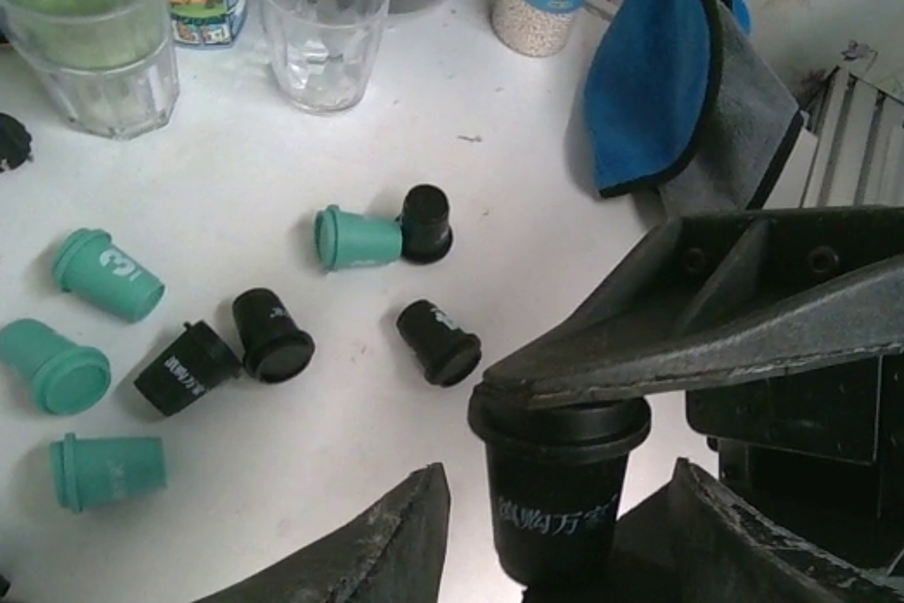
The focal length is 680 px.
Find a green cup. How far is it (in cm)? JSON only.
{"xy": [94, 271], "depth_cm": 32.5}
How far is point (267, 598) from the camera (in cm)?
8.2
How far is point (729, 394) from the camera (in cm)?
18.0
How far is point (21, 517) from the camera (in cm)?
30.5
